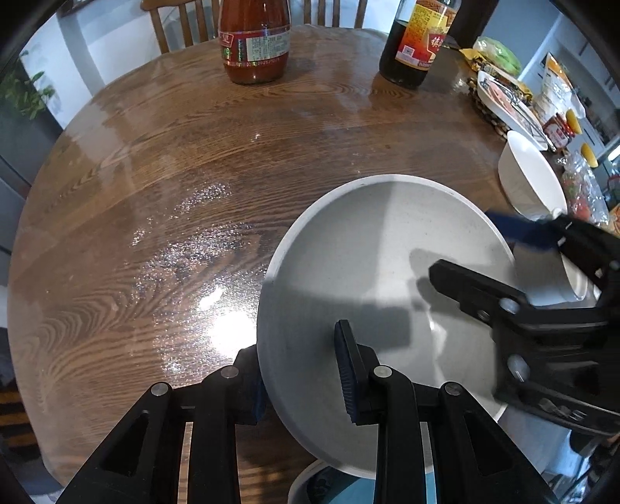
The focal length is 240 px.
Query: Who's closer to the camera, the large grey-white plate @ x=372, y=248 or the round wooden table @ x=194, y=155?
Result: the large grey-white plate
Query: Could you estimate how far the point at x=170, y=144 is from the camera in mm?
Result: 170 mm
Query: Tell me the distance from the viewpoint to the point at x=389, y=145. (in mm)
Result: 187 mm
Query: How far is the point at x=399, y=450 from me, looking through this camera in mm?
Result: 44 mm
